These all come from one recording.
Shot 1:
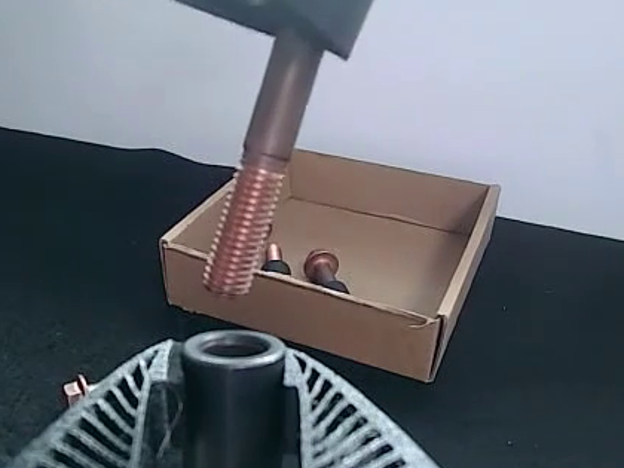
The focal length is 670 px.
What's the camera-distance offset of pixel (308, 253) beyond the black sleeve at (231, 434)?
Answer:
31.1 cm
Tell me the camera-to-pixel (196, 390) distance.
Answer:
12.0 cm
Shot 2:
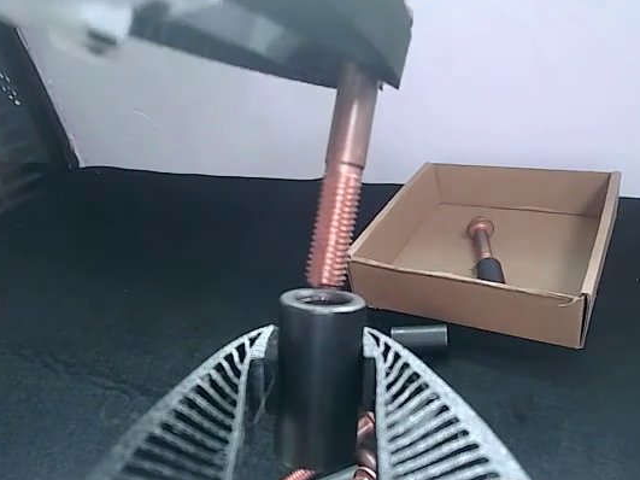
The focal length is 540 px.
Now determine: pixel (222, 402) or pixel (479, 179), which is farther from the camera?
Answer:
pixel (479, 179)
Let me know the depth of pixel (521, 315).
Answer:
30.9 cm
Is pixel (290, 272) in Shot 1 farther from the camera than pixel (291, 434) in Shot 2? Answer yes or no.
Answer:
yes
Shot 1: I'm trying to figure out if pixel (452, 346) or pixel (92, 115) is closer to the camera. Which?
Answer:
pixel (452, 346)
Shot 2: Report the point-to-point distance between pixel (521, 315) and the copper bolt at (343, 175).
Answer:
22.8 cm
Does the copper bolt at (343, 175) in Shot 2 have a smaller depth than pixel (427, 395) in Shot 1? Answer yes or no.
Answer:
yes
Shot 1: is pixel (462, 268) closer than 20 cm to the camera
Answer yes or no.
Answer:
no
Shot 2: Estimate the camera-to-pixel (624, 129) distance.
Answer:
40.8 cm
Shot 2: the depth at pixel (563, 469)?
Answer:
24.8 cm
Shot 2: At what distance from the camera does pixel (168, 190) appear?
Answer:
63.2 cm
